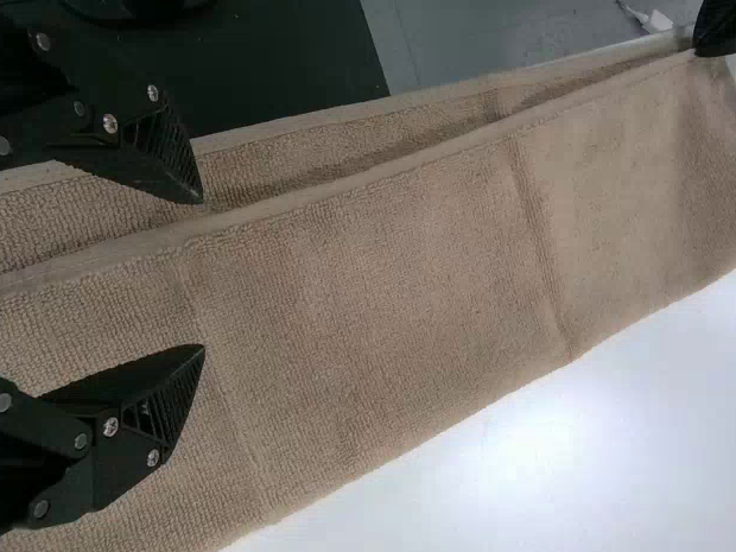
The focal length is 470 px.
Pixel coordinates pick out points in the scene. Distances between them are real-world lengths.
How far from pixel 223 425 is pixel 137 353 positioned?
0.051 meters

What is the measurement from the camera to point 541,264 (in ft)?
0.907

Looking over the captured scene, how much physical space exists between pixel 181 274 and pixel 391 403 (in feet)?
0.403

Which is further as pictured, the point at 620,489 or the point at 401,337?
the point at 620,489

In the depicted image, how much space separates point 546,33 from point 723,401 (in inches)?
47.07

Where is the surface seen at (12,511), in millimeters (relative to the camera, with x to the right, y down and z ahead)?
(-79, 52, 104)

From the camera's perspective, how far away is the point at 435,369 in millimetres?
253

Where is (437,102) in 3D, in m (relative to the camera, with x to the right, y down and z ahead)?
(0.038, -0.095, 0.255)

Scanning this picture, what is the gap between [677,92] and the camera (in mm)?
324

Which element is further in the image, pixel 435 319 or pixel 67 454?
pixel 435 319

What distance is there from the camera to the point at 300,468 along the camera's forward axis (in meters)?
0.230

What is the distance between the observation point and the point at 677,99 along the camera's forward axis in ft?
1.063

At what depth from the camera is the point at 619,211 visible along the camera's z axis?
1.000ft

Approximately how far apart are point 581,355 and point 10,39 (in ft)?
0.993

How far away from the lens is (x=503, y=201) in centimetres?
26.7

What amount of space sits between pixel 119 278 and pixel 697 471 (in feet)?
1.399

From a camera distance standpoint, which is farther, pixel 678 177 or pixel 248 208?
pixel 678 177

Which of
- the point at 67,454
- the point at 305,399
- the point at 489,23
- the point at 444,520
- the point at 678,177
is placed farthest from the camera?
the point at 489,23

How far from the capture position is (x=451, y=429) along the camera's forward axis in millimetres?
278

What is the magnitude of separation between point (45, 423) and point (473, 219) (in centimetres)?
21.3

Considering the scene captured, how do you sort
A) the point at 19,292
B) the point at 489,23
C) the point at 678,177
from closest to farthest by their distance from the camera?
the point at 19,292
the point at 678,177
the point at 489,23

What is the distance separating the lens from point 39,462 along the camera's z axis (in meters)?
0.110

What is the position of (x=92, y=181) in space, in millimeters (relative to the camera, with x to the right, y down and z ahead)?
(-117, -40, 197)
